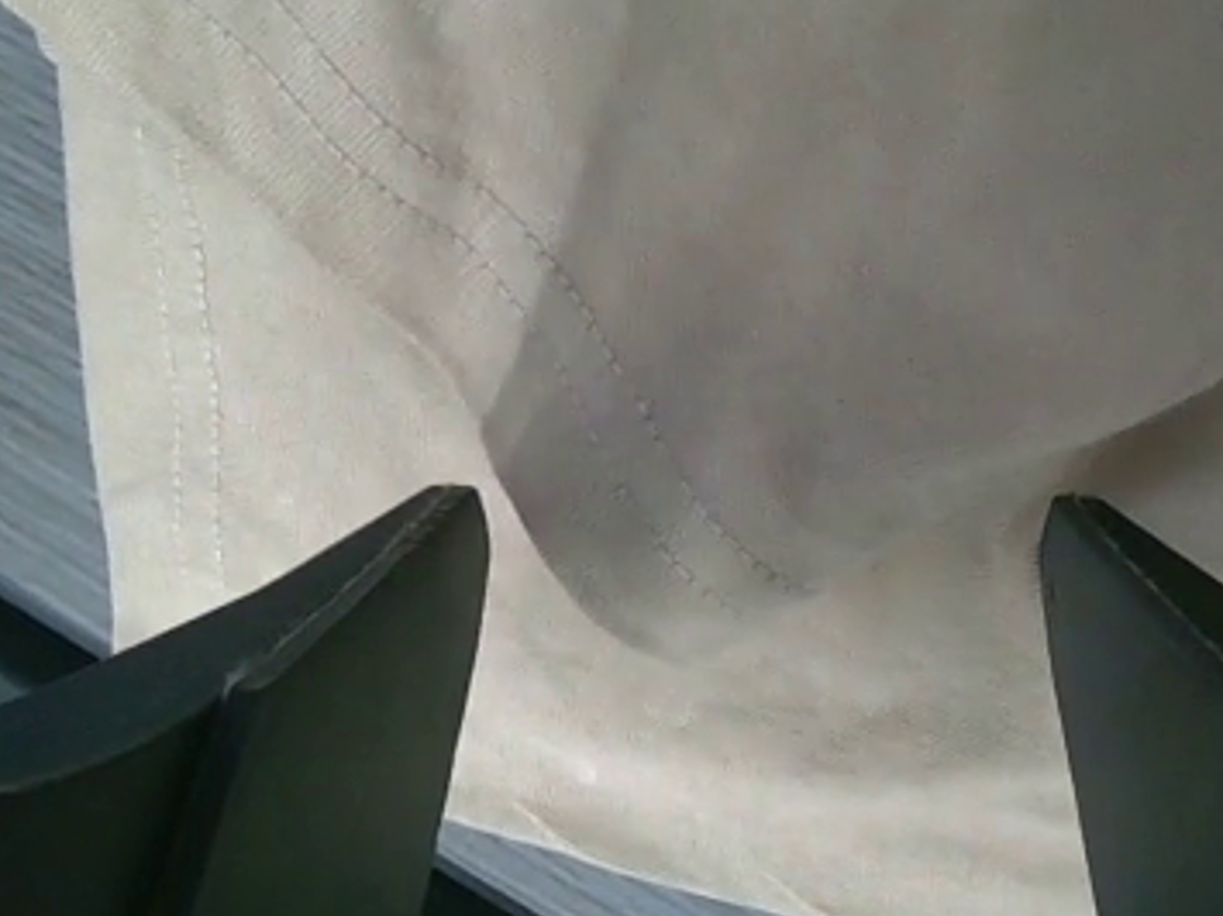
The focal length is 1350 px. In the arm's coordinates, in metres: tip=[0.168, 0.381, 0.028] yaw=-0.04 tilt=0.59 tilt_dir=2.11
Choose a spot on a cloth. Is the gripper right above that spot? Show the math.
Cloth: pixel (818, 60)
Going straight down, the gripper lands at: (793, 484)
Error right in the picture ≈ 0.003 m
Error up in the picture ≈ 0.050 m
Picture right, in the arm's axes = (cos(yaw), sin(yaw)) = (cos(-0.04), sin(-0.04)) = (0.999, -0.040)
Picture up, in the arm's axes = (-sin(yaw), cos(yaw)) = (0.040, 0.999)
Move = error right * picture right + error up * picture up = 0.003 * (0.999, -0.040) + 0.050 * (0.040, 0.999) = (0.005, 0.050) m
Target = tip + move = (0.168, 0.381) + (0.005, 0.050) = (0.173, 0.431) m
Length of the move = sqrt(0.005^2 + 0.050^2) = 0.050 m
Lined up (within 0.02 m)? 0.050 >= 0.02, so no
